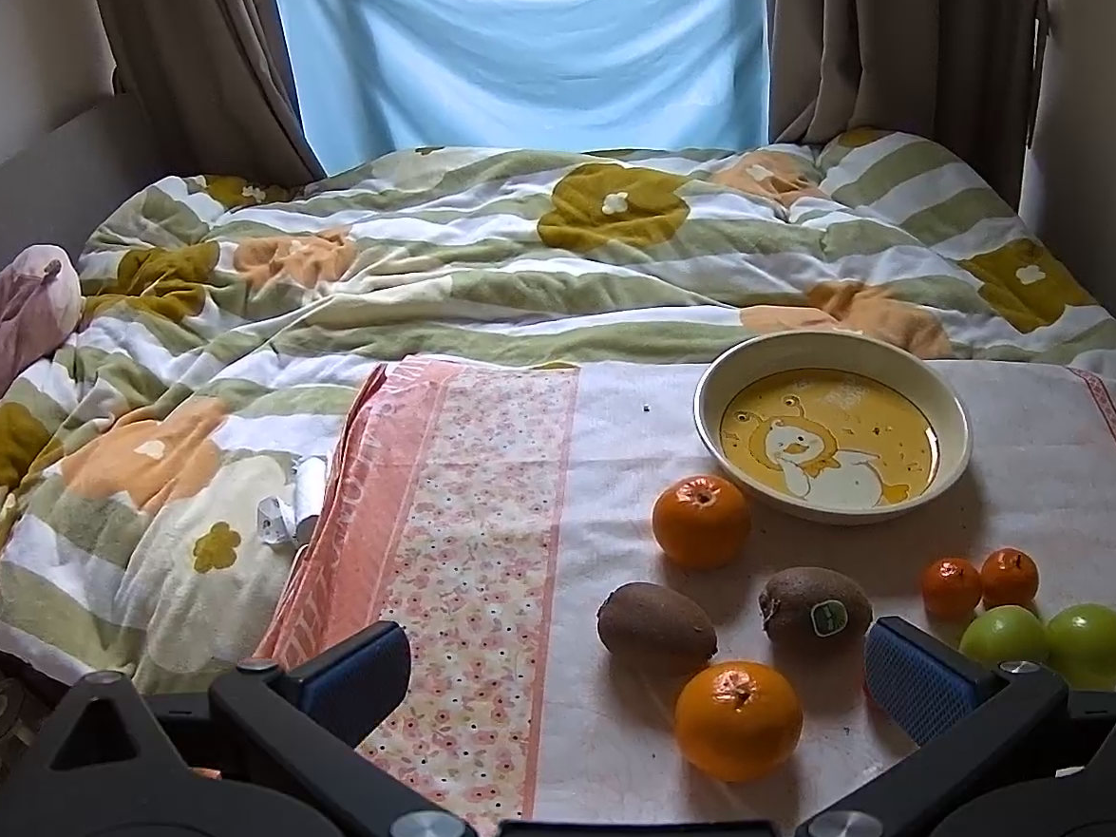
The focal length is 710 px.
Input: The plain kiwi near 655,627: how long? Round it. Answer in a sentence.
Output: My estimate is 0.07 metres.
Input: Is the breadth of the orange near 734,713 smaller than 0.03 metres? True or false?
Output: false
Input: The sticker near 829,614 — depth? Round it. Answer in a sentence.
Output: The sticker near 829,614 sits about 0.36 metres away.
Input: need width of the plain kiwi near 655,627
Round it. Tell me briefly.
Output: 0.04 metres
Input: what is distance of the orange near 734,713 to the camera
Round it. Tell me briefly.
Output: Roughly 0.31 metres from the viewpoint.
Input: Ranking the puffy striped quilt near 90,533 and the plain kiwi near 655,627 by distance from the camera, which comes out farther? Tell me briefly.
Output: Looks like the puffy striped quilt.
